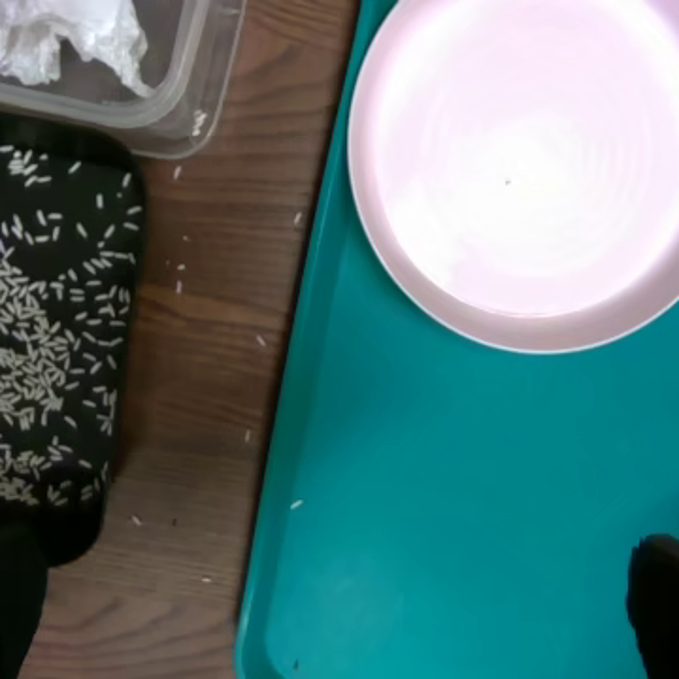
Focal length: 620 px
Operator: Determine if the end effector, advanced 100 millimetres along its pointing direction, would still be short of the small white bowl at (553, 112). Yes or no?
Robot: yes
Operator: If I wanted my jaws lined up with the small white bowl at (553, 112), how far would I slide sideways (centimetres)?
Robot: 10.1 to the right
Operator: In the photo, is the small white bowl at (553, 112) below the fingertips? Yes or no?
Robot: no
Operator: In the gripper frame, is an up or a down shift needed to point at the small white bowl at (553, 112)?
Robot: up
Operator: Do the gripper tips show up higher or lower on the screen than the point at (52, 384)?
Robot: lower
